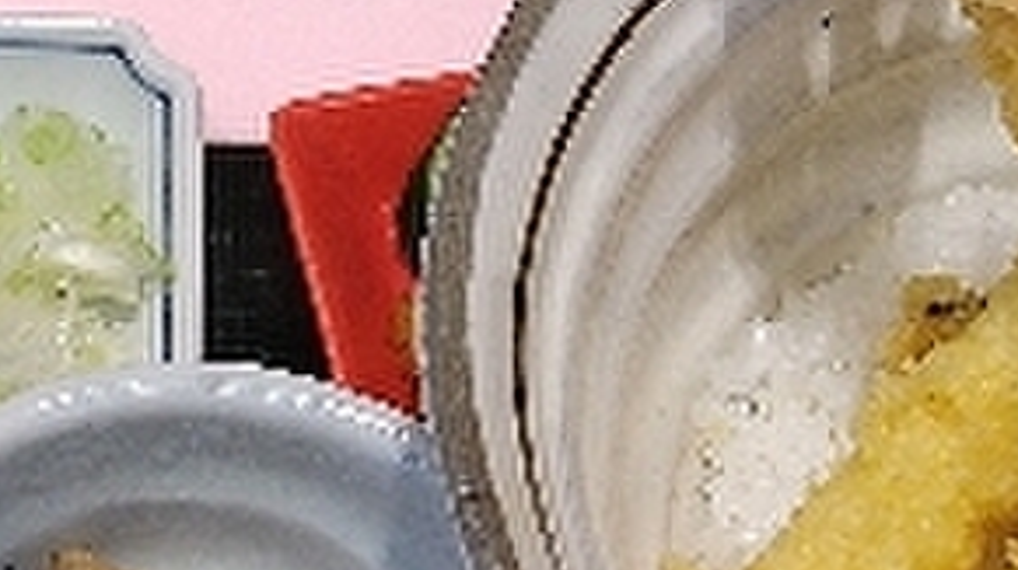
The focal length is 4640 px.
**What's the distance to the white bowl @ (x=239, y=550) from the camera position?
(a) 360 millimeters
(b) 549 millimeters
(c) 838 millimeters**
(b)

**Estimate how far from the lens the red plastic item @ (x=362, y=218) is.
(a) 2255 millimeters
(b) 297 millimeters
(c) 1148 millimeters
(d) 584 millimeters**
(d)

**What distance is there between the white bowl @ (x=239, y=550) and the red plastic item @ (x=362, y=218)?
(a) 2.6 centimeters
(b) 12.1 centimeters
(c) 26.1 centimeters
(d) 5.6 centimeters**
(d)

